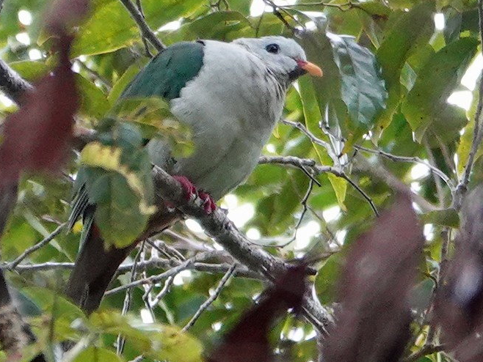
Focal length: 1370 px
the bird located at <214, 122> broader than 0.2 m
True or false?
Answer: False
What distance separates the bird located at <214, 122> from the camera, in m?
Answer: 1.070 m
